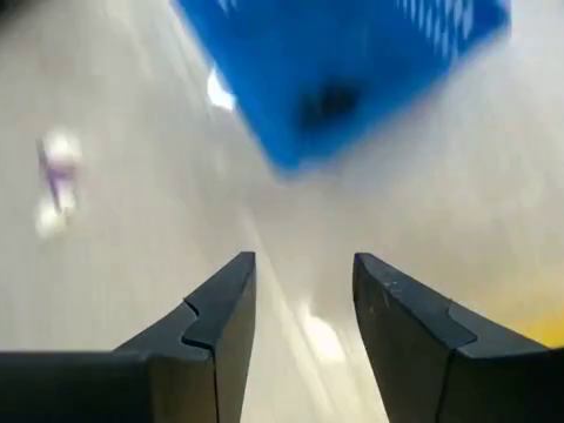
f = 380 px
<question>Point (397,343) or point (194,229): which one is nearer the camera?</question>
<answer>point (397,343)</answer>
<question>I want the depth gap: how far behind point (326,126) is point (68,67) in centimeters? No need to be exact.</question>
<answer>7 centimetres</answer>
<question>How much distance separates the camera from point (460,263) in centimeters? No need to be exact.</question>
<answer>20 centimetres</answer>
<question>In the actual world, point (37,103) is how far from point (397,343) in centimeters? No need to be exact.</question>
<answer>34 centimetres</answer>
